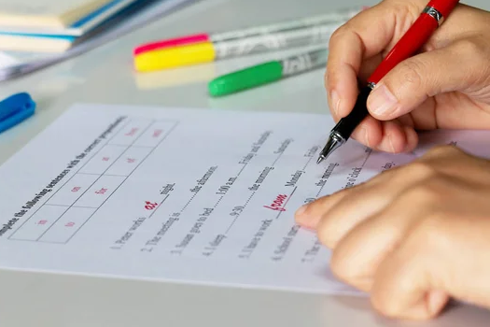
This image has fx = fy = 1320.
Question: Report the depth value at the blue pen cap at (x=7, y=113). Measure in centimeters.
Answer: The camera is 64.1 centimeters from the blue pen cap at (x=7, y=113).

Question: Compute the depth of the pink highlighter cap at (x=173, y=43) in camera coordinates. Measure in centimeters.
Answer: About 70.7 centimeters from the camera.

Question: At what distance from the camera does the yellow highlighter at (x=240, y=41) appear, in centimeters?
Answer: I'd estimate 71.1 centimeters.

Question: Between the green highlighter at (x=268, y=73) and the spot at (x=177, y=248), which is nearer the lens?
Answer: The spot at (x=177, y=248) is nearer the lens.

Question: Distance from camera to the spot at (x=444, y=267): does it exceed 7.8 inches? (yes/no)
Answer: Yes

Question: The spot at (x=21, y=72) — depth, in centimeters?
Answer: Looks like 70.2 centimeters.

